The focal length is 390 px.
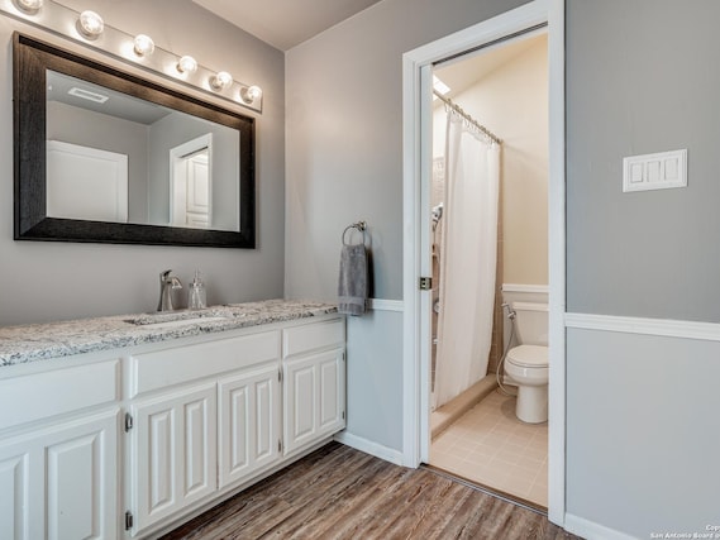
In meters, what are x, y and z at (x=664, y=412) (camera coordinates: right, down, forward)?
(1.06, 0.50, 1.36)

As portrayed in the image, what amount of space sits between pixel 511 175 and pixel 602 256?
2.02 metres

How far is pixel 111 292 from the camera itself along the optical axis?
69.4 inches

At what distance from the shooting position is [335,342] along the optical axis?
217cm

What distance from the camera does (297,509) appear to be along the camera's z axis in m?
1.67

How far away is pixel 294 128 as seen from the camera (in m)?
2.51

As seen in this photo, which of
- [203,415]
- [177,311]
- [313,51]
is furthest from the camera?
[313,51]

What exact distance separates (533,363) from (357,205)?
4.92ft

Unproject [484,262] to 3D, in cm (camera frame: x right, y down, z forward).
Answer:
(95, -6, 297)

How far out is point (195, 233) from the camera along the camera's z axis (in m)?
2.07

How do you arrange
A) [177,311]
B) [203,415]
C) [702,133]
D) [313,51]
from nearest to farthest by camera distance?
[702,133], [203,415], [177,311], [313,51]

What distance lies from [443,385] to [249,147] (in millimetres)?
1991

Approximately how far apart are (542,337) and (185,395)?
8.33ft

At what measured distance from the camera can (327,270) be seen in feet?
7.75

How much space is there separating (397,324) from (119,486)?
4.39ft

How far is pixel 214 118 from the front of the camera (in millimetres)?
2148

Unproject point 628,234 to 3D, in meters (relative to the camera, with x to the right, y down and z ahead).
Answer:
(0.97, -0.13, 1.42)

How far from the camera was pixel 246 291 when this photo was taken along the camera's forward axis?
7.69 feet

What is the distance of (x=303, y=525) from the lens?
1563 mm

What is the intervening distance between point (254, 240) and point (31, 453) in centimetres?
149

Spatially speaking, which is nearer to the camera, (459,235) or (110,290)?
(110,290)

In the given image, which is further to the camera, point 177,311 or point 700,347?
point 177,311
